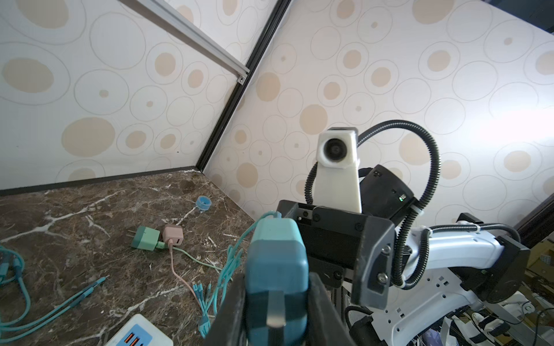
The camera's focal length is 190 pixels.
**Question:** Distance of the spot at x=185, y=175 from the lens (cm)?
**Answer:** 74.6 centimetres

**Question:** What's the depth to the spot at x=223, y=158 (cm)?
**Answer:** 87.6 centimetres

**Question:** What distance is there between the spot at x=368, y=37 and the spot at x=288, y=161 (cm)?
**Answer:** 47.9 centimetres

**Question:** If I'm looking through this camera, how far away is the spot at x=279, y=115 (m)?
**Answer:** 0.773 metres

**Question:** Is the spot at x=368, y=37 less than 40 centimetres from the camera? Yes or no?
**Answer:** no

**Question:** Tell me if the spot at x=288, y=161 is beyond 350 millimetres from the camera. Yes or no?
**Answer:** yes

